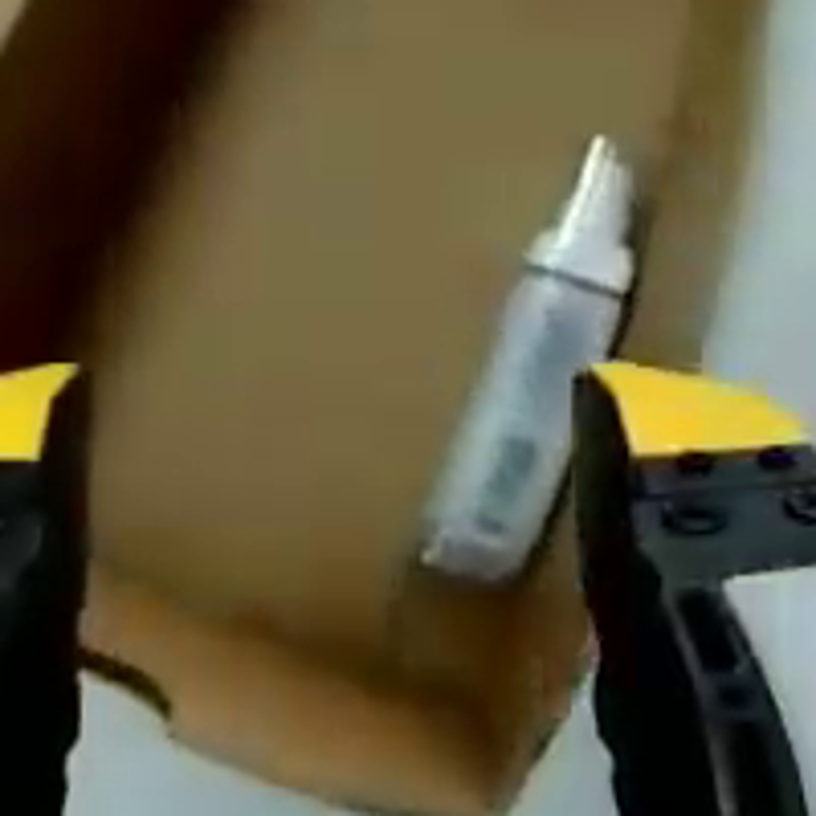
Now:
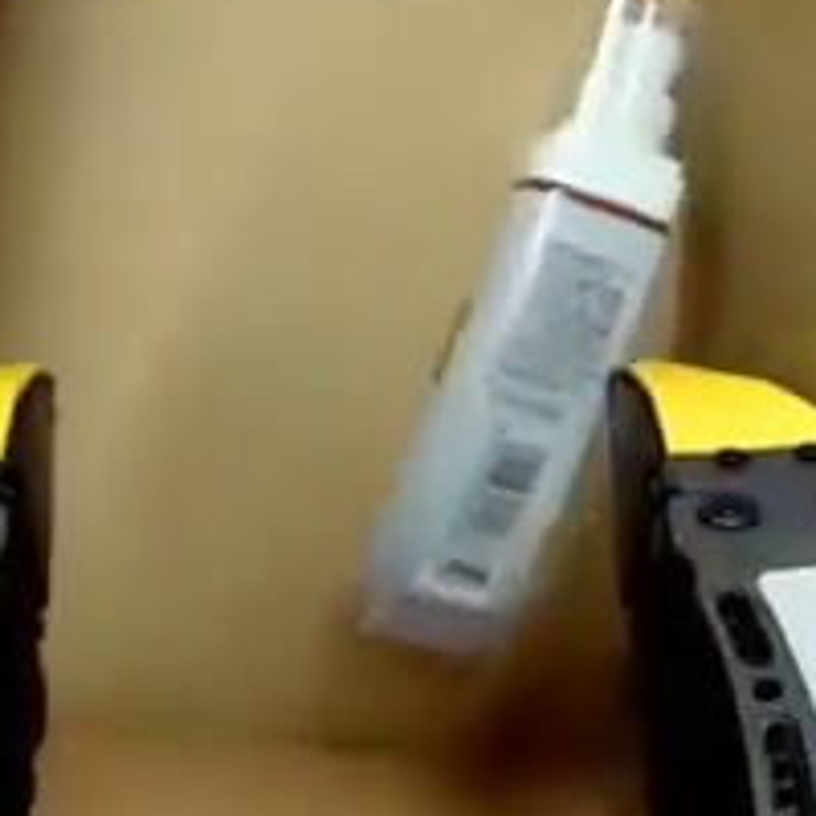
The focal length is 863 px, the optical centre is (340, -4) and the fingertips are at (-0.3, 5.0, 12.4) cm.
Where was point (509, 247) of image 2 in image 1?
[516, 310]
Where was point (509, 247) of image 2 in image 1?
[516, 310]
